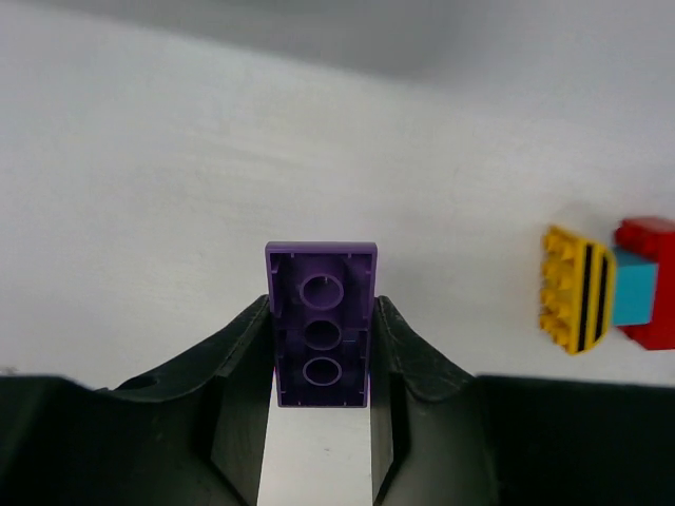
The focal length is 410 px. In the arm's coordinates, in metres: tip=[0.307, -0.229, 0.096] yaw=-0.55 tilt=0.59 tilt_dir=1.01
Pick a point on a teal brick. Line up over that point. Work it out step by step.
Teal brick: at (636, 273)
Where the gripper would land: (318, 306)
Offset right in the picture ≈ 0.152 m
Offset up in the picture ≈ -0.003 m
Picture right, in the arm's axes = (cos(yaw), sin(yaw)) = (cos(-0.55), sin(-0.55)) = (0.853, -0.523)
Picture up, in the arm's axes = (-sin(yaw), cos(yaw)) = (0.523, 0.853)
Move = offset right × picture right + offset up × picture up = 0.152 × (0.853, -0.523) + (-0.003) × (0.523, 0.853) = (0.128, -0.082) m
Goal = tip + move = (0.307, -0.229) + (0.128, -0.082) = (0.435, -0.311) m
Length of the move = √(0.128² + (-0.082)²) = 0.152 m
Lined up before the move (within 0.02 m)? 0.152 ≥ 0.02, so no
